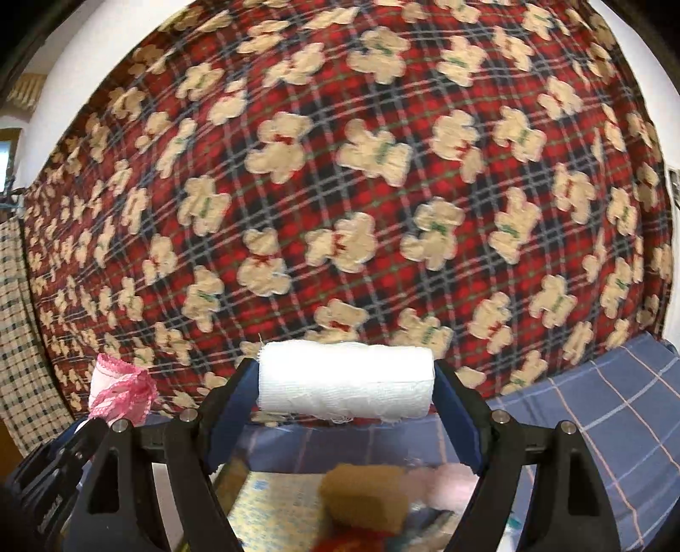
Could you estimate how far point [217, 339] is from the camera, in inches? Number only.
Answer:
12.2
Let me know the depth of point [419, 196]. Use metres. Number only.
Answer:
0.243
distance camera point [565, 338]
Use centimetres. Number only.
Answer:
26.4
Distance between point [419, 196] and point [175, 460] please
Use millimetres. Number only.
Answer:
270
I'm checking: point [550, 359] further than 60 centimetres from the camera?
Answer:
Nope
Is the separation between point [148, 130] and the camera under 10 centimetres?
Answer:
Nope
